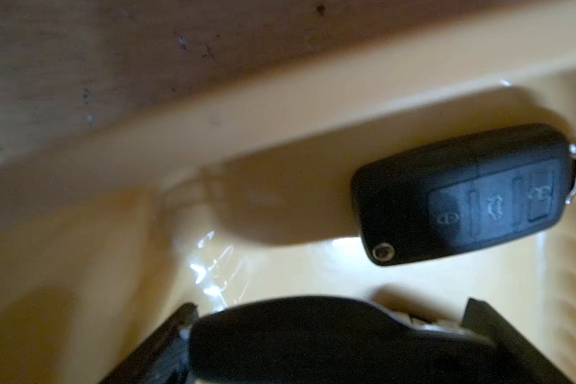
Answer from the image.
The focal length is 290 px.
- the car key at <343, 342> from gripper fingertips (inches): 1.1
